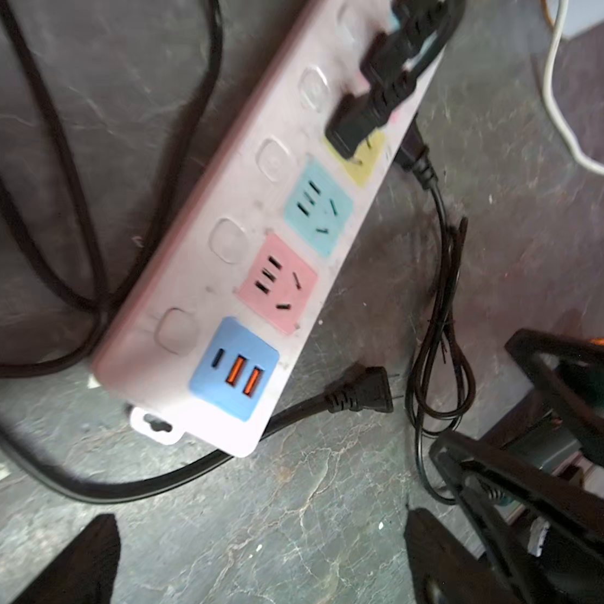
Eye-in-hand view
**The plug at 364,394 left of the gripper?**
no

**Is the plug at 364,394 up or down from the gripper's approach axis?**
down

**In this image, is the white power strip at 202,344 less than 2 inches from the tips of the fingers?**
no

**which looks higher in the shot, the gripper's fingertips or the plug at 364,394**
the plug at 364,394

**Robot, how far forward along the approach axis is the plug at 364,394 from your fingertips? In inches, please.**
about 4.7 inches

